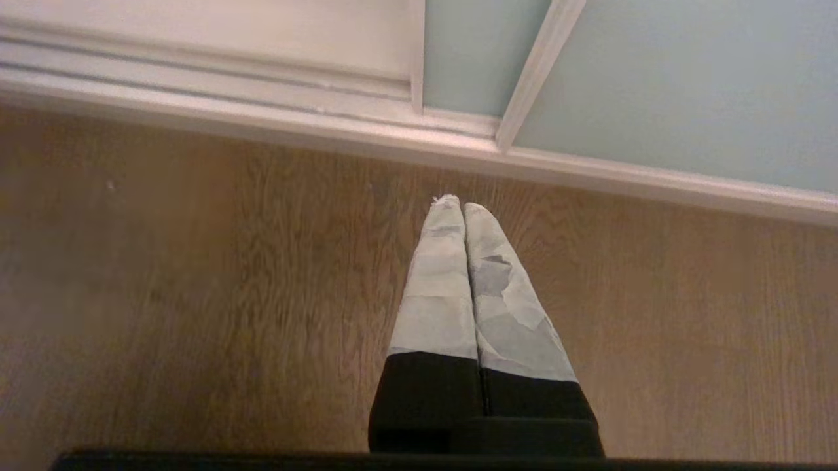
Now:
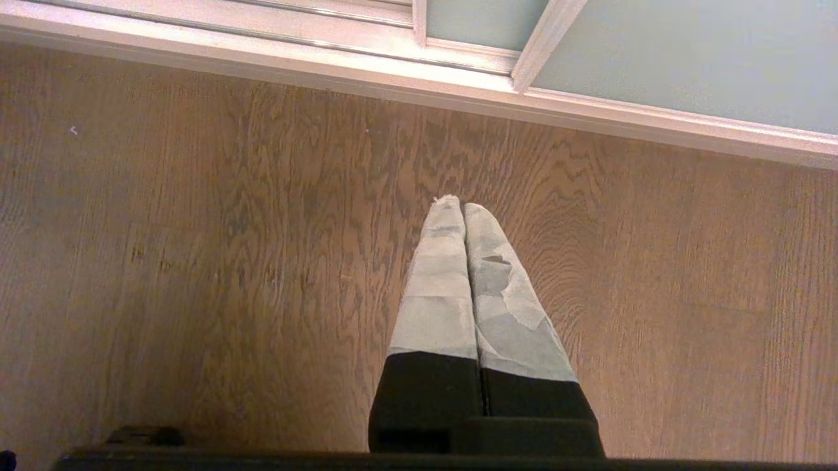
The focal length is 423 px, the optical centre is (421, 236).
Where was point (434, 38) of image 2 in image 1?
[429, 108]
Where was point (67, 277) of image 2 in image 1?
[88, 318]
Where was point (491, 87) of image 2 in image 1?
[478, 147]
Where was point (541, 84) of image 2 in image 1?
[521, 143]
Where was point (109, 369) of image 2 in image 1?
[116, 409]
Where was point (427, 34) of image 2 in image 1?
[423, 104]
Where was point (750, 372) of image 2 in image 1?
[736, 410]
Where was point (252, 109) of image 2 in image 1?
[269, 168]
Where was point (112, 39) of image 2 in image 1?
[155, 109]
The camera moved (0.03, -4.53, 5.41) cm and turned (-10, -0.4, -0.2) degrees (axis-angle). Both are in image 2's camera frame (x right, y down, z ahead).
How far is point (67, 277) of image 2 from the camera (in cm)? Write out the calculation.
Match in image 1: (88, 318)
Lens distortion: small
Without the rotation = (88, 318) rotated by (10, 0.4, 0.2) degrees = (98, 242)
Disparity in y = 242 - 277 = -35 px
Pixels from centre = 242 - 236 = 6 px
Depth = (focal length × move down - pixels from centre × move ahead) / disparity = (423 × (-4.53) - 6 × 5.41) / (-35) = (-1916.19 - 32.46) / (-35) = -1948.65 / (-35) = 55.7 cm
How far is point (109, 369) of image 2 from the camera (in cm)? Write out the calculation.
Match in image 1: (116, 409)
Lens distortion: small
Without the rotation = (116, 409) rotated by (10, 0.4, 0.2) degrees = (136, 326)
Disparity in y = 326 - 369 = -43 px
Pixels from centre = 326 - 236 = 90 px
Depth = (focal length × move down - pixels from centre × move ahead) / disparity = (423 × (-4.53) - 90 × 5.41) / (-43) = (-1916.19 - 486.9) / (-43) = -2403.09 / (-43) = 55.9 cm
